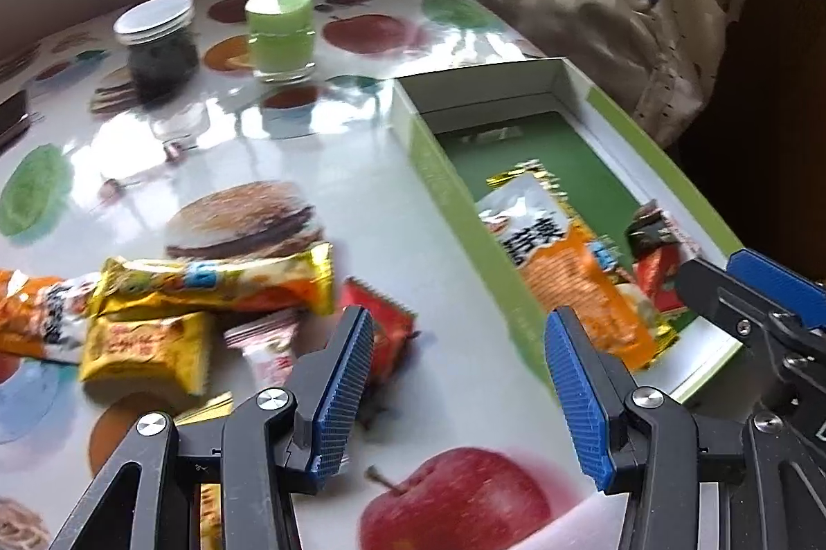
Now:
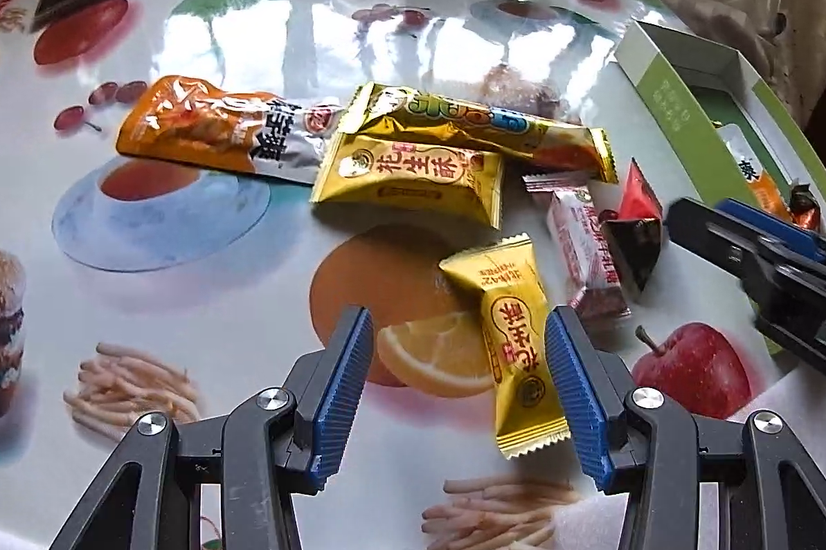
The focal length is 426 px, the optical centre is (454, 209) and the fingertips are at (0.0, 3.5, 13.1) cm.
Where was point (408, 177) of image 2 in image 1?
[120, 359]
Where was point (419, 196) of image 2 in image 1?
[138, 371]
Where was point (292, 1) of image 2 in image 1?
[82, 161]
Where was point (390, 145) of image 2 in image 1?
[111, 328]
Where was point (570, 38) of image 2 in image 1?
[349, 112]
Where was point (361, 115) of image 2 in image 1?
[101, 295]
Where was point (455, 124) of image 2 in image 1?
[160, 292]
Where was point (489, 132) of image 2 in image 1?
[188, 294]
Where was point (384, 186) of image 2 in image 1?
[110, 367]
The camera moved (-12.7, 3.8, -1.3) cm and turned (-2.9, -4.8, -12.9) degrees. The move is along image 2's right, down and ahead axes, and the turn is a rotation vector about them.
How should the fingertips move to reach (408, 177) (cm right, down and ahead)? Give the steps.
Match in image 1: (120, 359)
Lens distortion: too large to triangulate
Depth ≈ 16.3 cm
Right of the camera = (x - centre x) × depth / focal length = (408 - 454) × 16.3 / 426 = -1.8 cm
Down from the camera = (y - centre y) × depth / focal length = (177 - 209) × 16.3 / 426 = -1.2 cm
Offset = (right, down, depth) - fingertips = (-1.8, -1.2, 16.3) - (0.0, 3.5, 13.1) = (-1.8, -4.7, 3.2) cm
Would closing now pinch that exact spot? no
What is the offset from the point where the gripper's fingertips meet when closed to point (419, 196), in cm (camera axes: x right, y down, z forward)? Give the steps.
Match in image 1: (138, 371)
Lens distortion: too large to triangulate
Depth ≈ 16.8 cm
Right of the camera = (x - centre x) × depth / focal length = (419 - 454) × 16.8 / 426 = -1.4 cm
Down from the camera = (y - centre y) × depth / focal length = (196 - 209) × 16.8 / 426 = -0.5 cm
Offset = (right, down, depth) - fingertips = (-1.4, -0.5, 16.8) - (0.0, 3.5, 13.1) = (-1.4, -4.0, 3.7) cm
Would closing now pinch that exact spot? no
